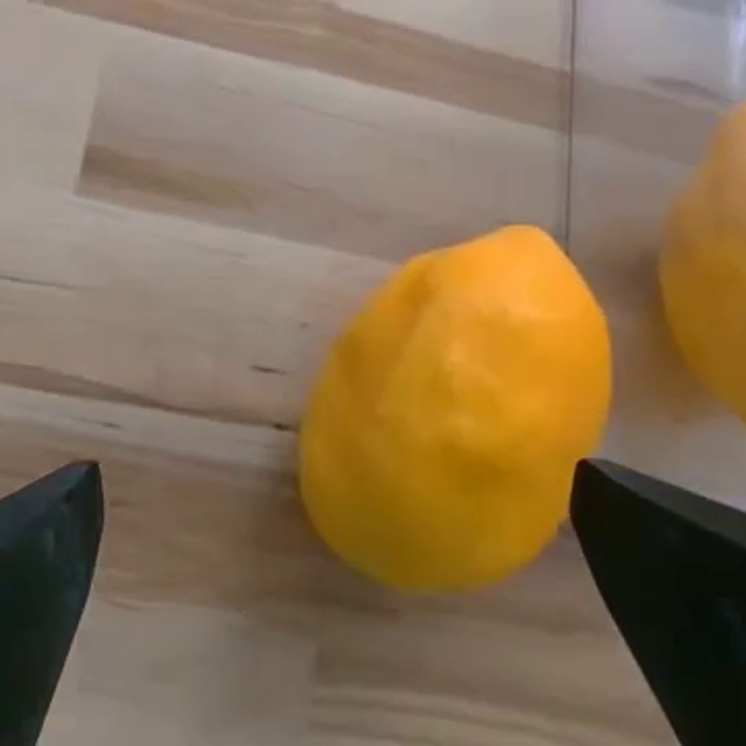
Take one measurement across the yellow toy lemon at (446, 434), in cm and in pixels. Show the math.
True size ≈ 7.8 cm
Opposite edges: (383, 580), (535, 228)
Size in pixels = √((535 - 383)² + (580 - 228)²) = 383 px
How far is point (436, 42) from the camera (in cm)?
17.7
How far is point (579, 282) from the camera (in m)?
0.14
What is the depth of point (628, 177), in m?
0.18
